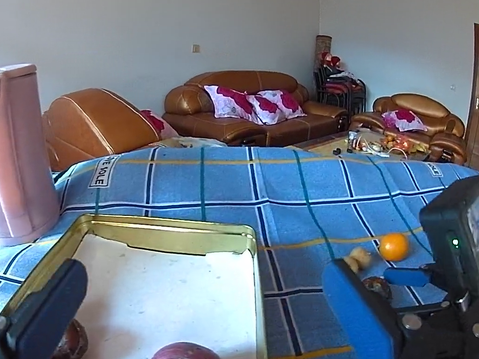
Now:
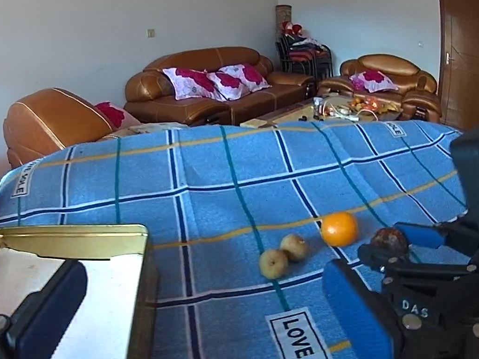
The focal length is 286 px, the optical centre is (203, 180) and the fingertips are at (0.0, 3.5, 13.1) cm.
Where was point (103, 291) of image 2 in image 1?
[202, 282]
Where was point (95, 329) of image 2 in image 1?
[199, 314]
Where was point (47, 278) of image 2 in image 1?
[142, 267]
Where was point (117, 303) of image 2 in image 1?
[218, 293]
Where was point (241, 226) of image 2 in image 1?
[316, 237]
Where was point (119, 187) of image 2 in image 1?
[204, 192]
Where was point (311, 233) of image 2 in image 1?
[370, 249]
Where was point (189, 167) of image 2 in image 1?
[268, 183]
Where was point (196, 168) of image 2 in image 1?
[274, 184]
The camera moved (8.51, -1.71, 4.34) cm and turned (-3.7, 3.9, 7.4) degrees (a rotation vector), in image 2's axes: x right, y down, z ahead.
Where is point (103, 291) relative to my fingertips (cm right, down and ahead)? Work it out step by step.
In image 1: (202, 282)
Lens distortion: too large to triangulate
Depth by eye ≈ 23.6 cm
Right of the camera ≈ -9.1 cm
Down from the camera ≈ 10.2 cm
From the fingertips = (right, down, depth) - fingertips = (-9.1, 10.2, 23.6) - (0.0, 3.5, 13.1) = (-9.1, 6.7, 10.5) cm
Would closing now pinch that exact spot? no
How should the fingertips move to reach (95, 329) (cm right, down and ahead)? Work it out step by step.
In image 1: (199, 314)
Lens distortion: too large to triangulate
Depth by eye ≈ 19.9 cm
Right of the camera ≈ -8.9 cm
Down from the camera ≈ 12.2 cm
From the fingertips = (right, down, depth) - fingertips = (-8.9, 12.2, 19.9) - (0.0, 3.5, 13.1) = (-8.9, 8.7, 6.8) cm
Would closing now pinch that exact spot? no
